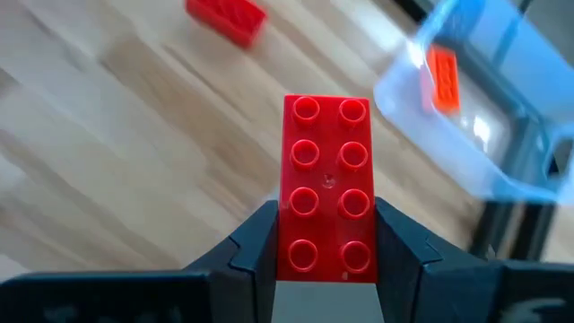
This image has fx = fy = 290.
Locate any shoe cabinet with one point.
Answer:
no shoe cabinet visible
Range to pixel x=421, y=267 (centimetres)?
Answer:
about 6 cm
